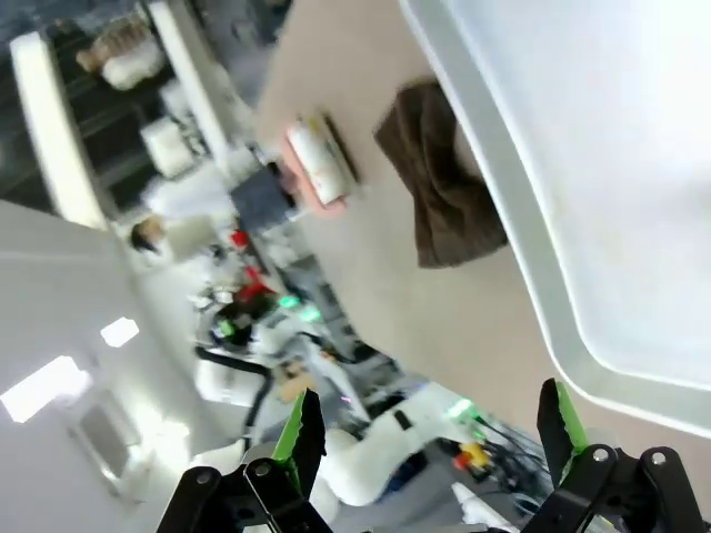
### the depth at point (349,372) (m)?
2.374 m

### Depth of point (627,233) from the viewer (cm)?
20.4 cm

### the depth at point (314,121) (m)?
0.511 m

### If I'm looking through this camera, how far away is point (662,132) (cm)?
15.2 cm

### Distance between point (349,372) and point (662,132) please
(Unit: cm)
231.6 cm

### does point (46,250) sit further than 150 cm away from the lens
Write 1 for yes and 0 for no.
1

